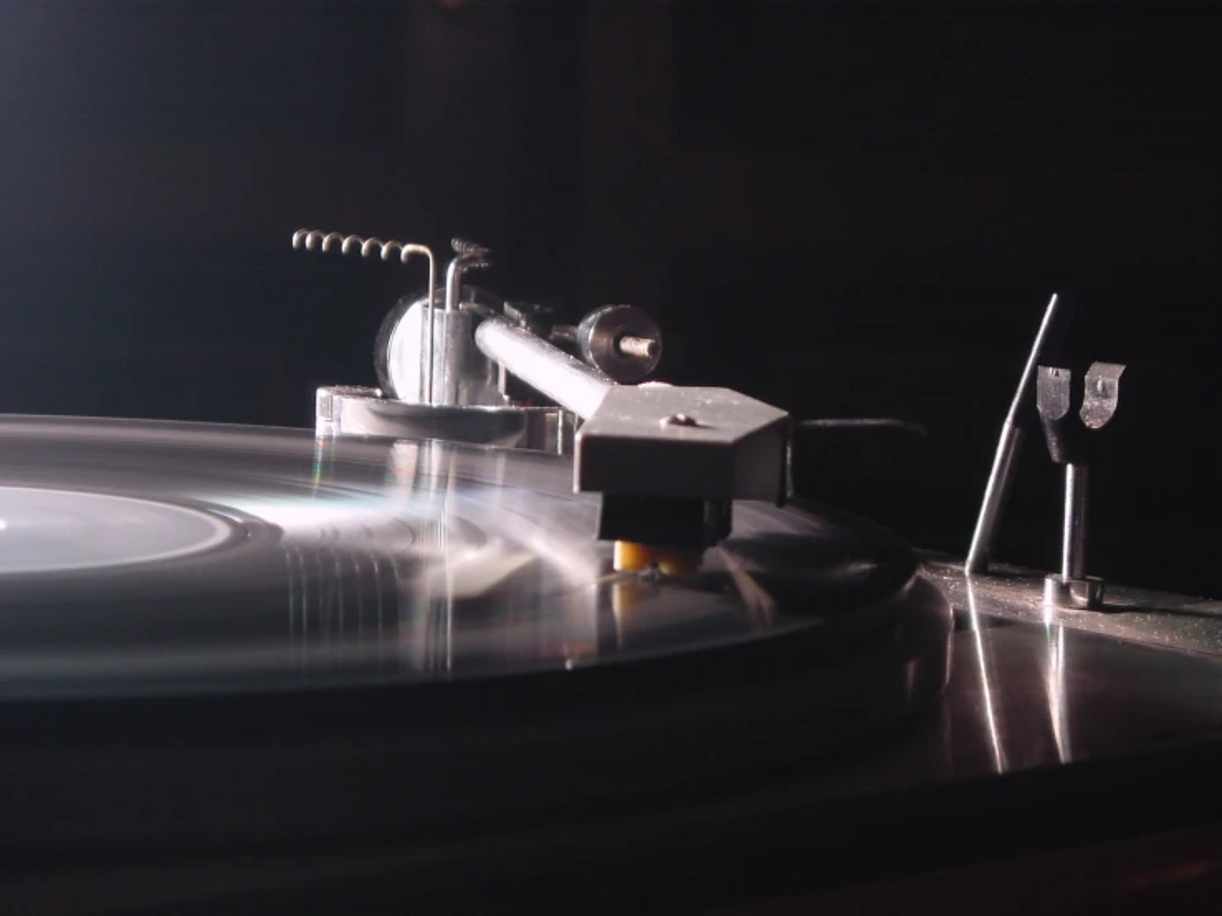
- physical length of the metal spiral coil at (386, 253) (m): 0.045
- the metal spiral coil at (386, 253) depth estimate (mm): 543
